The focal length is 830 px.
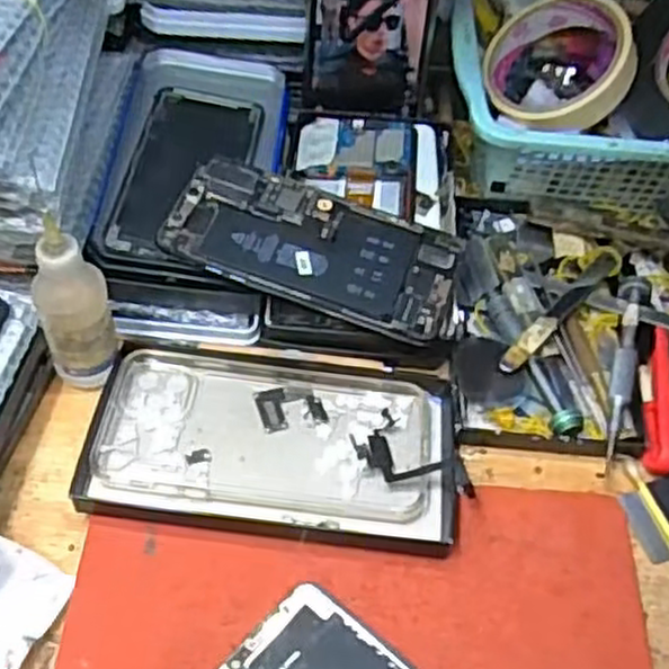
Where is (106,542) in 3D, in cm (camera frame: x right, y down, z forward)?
(-10.4, 9.5, 37.5)

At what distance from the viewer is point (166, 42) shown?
535 mm

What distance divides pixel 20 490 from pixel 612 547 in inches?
11.20

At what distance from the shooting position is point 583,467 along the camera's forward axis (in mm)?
424

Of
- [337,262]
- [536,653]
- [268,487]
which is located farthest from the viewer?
[337,262]

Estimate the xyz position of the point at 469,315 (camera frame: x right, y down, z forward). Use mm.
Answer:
(75, -10, 471)

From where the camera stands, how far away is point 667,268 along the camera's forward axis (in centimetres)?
50.5

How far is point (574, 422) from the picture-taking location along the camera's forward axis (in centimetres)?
41.9

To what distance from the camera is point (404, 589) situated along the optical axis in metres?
0.374

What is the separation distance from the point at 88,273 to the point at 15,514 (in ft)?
0.392

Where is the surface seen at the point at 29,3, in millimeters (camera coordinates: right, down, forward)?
(-144, -156, 395)

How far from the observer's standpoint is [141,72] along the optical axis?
0.519 metres

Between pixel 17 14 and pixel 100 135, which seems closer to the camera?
pixel 17 14

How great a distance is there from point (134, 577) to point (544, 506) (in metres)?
0.197

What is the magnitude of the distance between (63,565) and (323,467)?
0.129 meters

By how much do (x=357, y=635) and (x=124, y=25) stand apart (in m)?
0.392

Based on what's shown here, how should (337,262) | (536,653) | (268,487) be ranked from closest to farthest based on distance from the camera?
(536,653) < (268,487) < (337,262)

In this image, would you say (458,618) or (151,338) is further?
(151,338)

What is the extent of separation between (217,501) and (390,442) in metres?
0.091

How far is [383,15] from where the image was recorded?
1.622 feet

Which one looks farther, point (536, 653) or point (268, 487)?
point (268, 487)

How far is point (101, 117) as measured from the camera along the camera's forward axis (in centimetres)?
48.2

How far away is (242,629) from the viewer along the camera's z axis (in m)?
0.357
